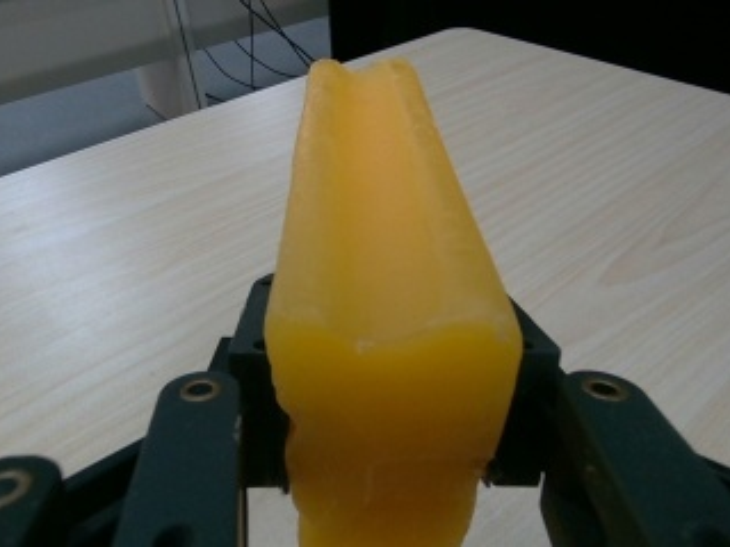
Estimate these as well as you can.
how far is it the block at pixel (384, 229) to the spot at pixel (28, 64) -> 1635 millimeters
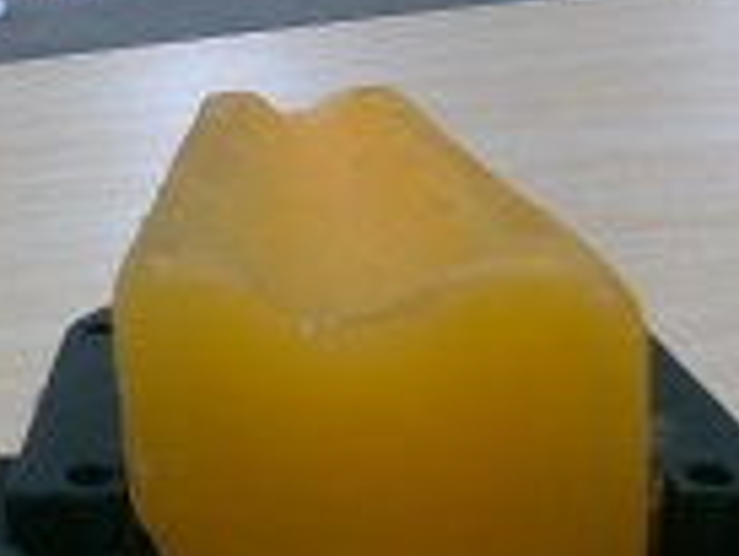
how far is it the spot at pixel (698, 8) to the spot at pixel (633, 24) -> 27 millimeters
